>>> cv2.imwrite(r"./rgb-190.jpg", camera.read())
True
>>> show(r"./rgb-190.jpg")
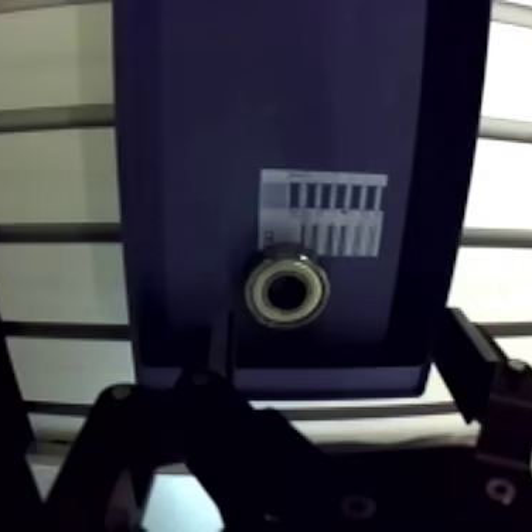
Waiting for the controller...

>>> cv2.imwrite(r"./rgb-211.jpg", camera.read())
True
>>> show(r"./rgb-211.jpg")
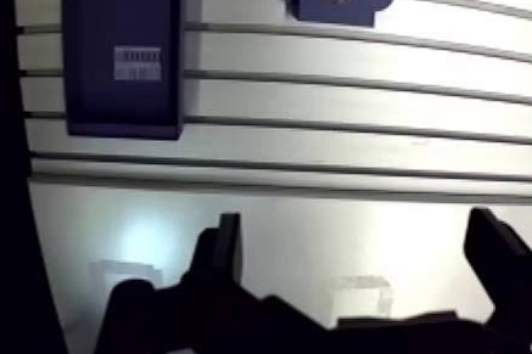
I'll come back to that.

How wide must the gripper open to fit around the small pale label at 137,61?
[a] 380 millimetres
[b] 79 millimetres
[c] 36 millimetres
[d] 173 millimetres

c

